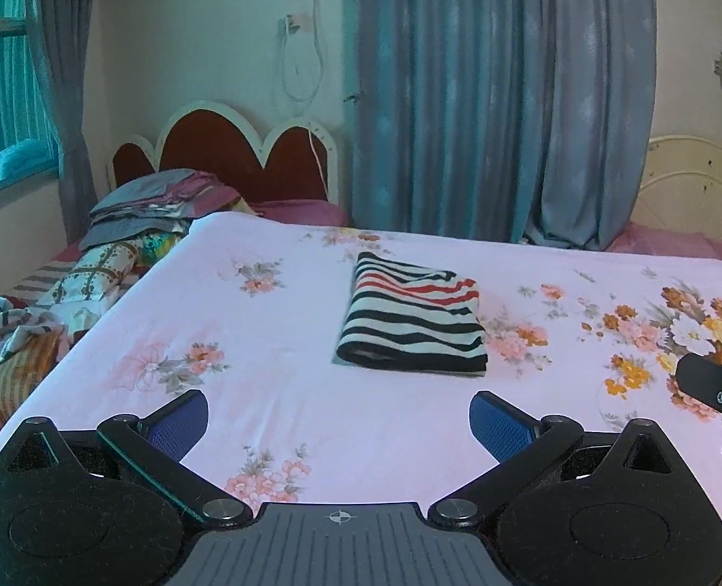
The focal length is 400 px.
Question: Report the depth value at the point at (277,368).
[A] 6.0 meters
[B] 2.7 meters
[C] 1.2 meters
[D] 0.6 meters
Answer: D

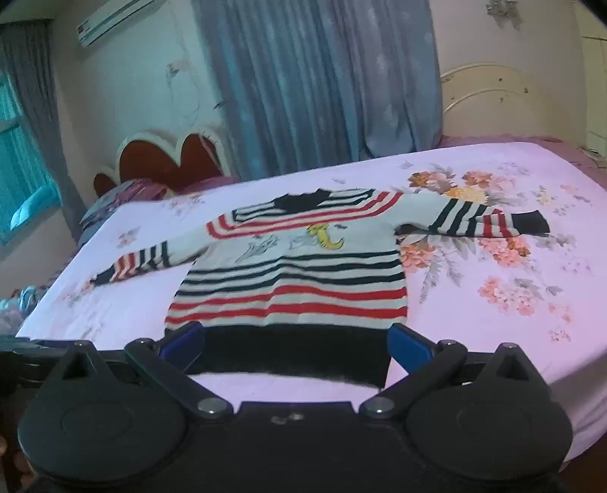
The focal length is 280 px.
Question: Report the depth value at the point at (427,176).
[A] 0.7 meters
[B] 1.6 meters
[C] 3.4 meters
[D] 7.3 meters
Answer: A

